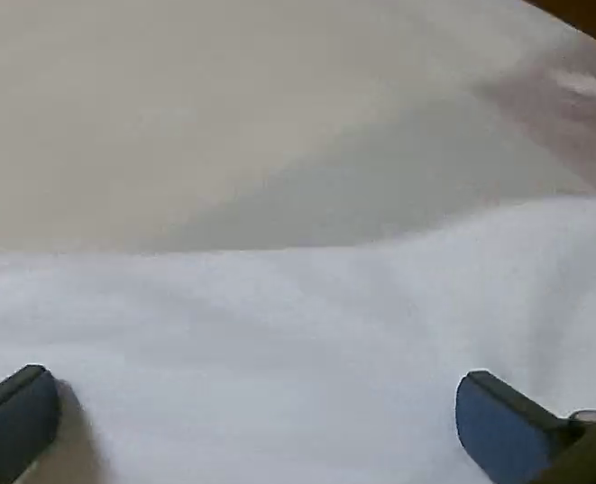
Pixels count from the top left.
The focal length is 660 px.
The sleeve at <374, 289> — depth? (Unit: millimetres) 177 millimetres
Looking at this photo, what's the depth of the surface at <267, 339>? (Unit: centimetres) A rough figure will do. 17 centimetres
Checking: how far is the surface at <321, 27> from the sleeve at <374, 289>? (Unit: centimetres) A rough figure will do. 13 centimetres
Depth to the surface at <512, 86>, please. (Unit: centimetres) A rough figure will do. 24 centimetres
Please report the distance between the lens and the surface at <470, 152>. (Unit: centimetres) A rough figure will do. 22 centimetres
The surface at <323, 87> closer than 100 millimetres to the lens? no
